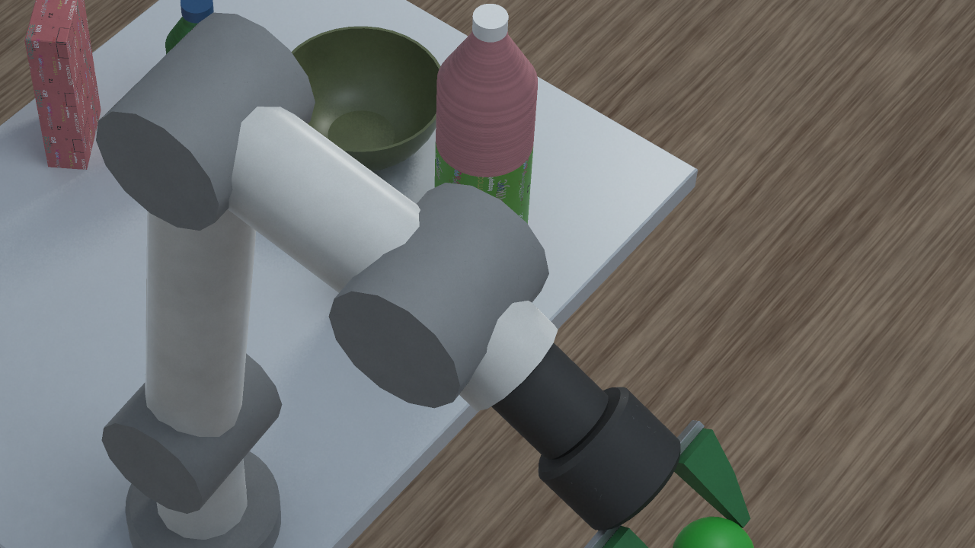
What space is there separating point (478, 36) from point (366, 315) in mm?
527

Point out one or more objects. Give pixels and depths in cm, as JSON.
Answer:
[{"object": "box", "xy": [63, 81], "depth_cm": 205.1}]

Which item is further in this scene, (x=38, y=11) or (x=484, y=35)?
(x=38, y=11)

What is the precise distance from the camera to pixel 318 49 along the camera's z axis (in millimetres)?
2180

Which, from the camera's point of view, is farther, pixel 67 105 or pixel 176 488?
pixel 67 105

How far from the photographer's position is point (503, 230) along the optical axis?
1.410 metres

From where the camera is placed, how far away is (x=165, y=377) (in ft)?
5.478

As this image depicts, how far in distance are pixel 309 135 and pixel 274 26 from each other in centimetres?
86.5

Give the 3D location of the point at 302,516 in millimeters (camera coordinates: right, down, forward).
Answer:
(-160, 210, 1912)

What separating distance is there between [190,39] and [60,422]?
24.08 inches

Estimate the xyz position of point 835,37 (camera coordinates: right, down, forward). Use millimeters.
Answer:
(502, -341, 3187)

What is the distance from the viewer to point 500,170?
1.951 m

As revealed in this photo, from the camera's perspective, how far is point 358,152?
207.9 cm

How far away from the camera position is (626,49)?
10.361ft

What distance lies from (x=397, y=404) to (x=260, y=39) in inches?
23.91

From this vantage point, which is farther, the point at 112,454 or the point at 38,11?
the point at 38,11

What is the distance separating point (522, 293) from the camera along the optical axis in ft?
4.662

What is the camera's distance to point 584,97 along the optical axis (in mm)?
3098
